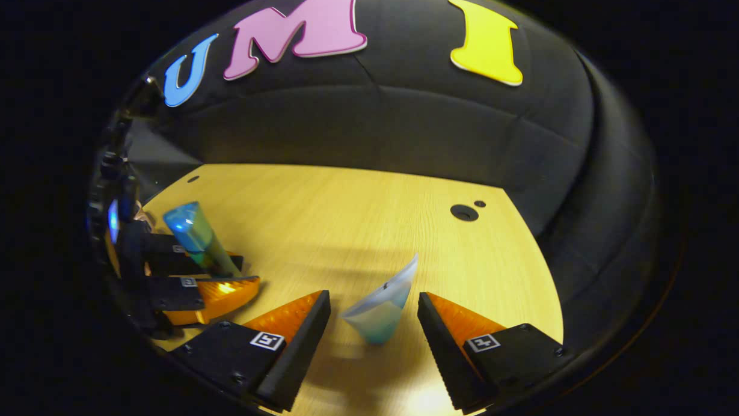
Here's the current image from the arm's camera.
What's farther from the viewpoint: the black padded cloth wall at column 407, row 130 or pixel column 239, row 227?

The black padded cloth wall at column 407, row 130.

Tell me the distance from the viewpoint to pixel column 235, row 102. (in cm)

34.1 cm.

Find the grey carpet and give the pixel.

Grey carpet not visible.

